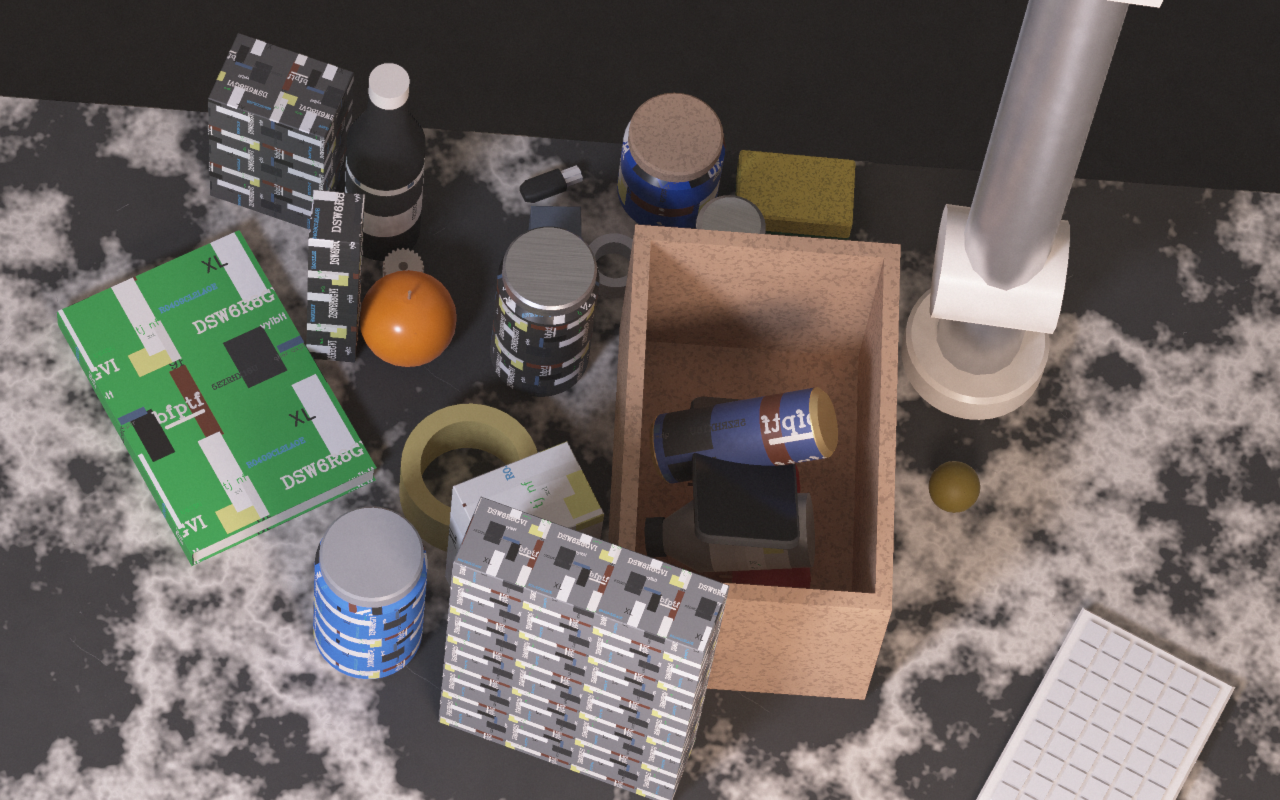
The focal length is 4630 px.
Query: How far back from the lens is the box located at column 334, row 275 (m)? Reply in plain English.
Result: 3.46 m from the camera.
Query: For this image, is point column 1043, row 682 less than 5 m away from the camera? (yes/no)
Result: Yes
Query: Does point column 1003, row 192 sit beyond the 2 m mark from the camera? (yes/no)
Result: Yes
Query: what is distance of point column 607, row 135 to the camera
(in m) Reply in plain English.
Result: 4.53 m or so.
